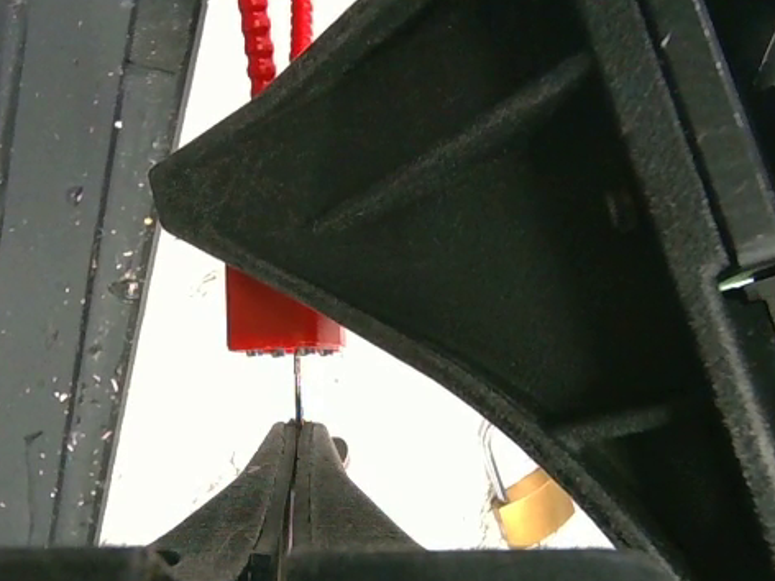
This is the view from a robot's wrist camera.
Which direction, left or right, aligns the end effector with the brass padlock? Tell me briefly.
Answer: The brass padlock? right.
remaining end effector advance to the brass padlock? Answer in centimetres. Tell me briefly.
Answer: Looks like 12.0 cm.
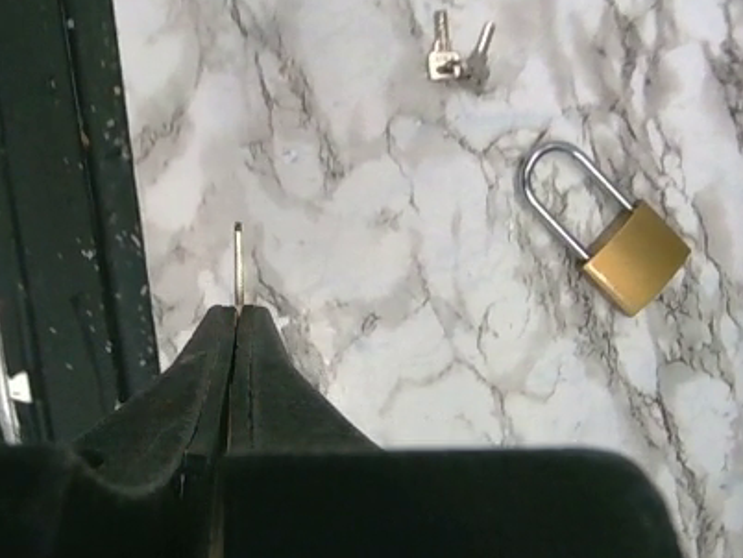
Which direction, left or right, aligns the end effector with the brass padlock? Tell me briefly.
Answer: The brass padlock? right.
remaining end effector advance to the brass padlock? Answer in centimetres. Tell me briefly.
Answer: Looks like 18.0 cm.
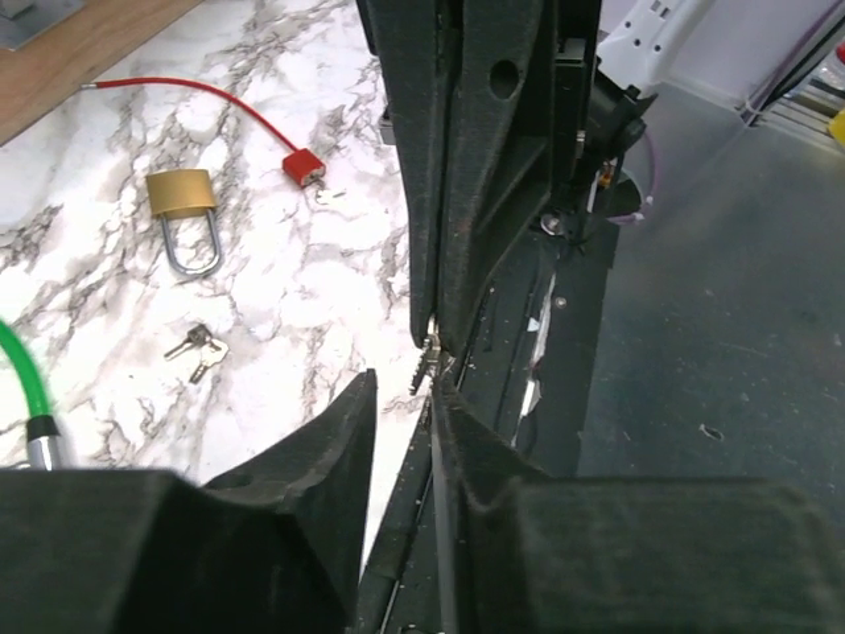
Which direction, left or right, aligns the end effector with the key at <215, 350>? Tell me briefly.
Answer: The key at <215, 350>? left.
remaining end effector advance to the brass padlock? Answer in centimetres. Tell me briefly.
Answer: Looks like 32.3 cm.
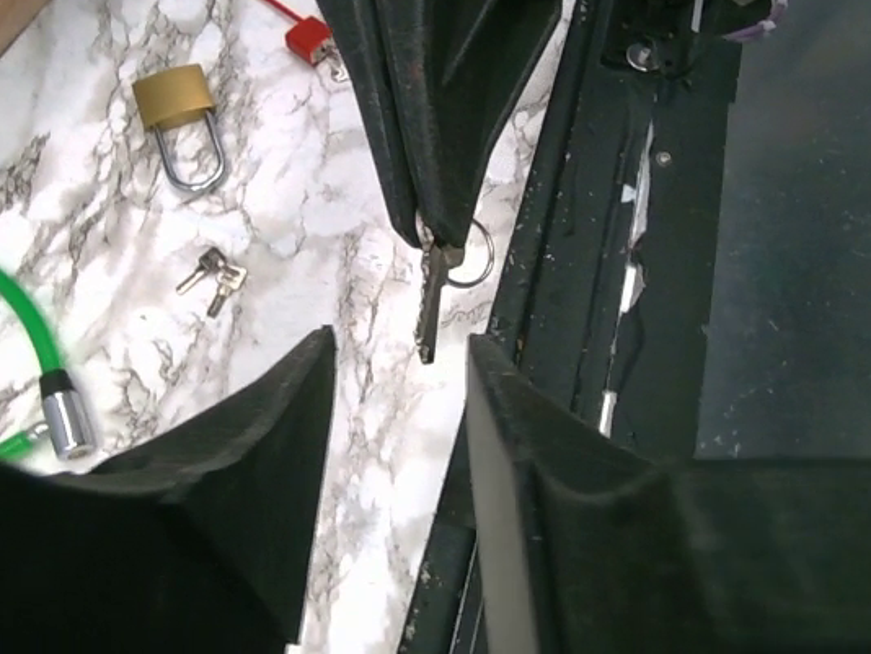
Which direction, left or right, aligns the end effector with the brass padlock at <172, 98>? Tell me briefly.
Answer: The brass padlock at <172, 98>? left.
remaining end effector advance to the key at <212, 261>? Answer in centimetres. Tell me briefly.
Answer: Looks like 22.1 cm.
